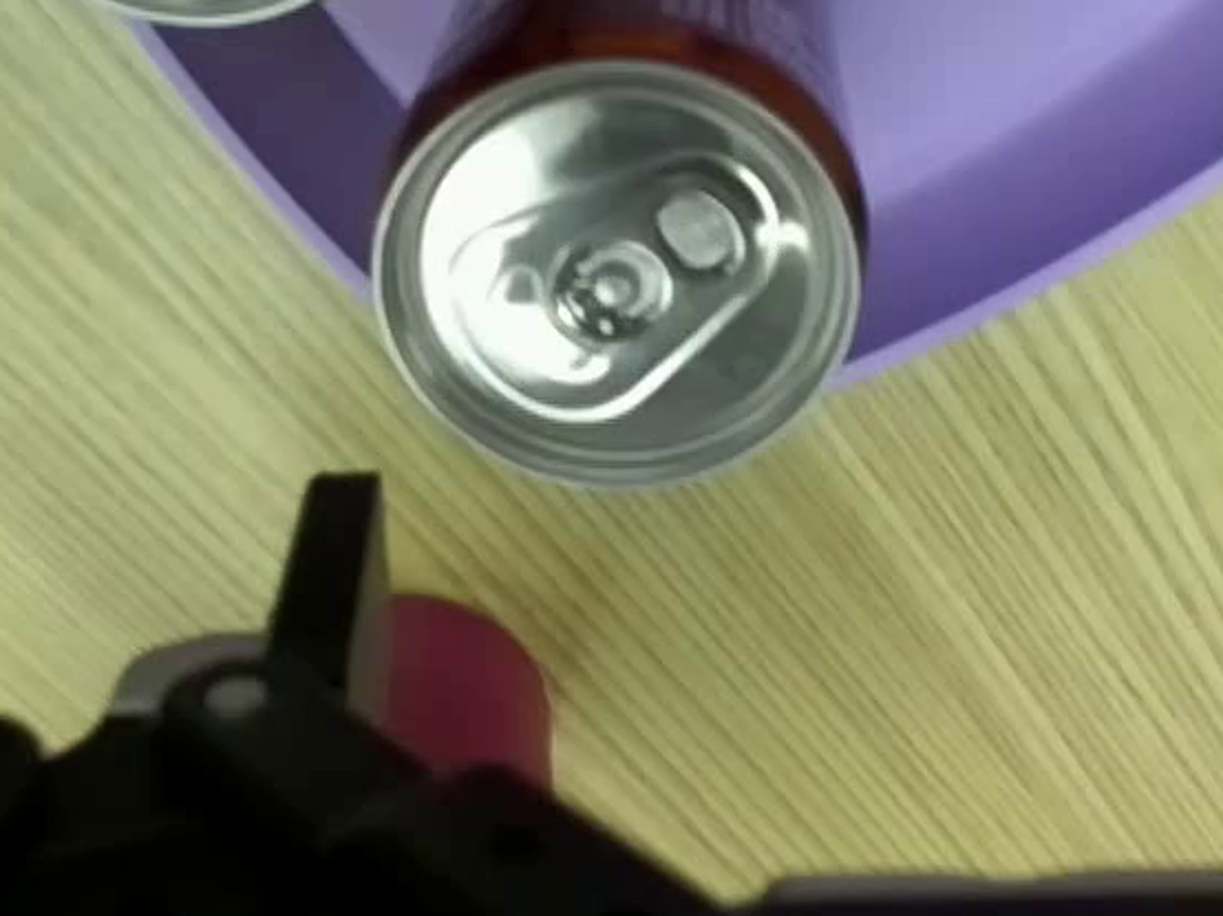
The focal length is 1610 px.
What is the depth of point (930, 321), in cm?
26.6
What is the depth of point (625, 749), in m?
0.357
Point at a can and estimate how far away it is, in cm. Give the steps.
Position in the image: (625, 206)
Endpoints: (424, 86), (861, 240)
Size in pixels = √((861 − 424)² + (240 − 86)²) = 463 px
Physical size ≈ 5.0 cm
Distance from the camera = focal length × physical size ÷ size in pixels = 1610 × 5.0 ÷ 463 = 17.4 cm
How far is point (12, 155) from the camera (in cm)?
30.0
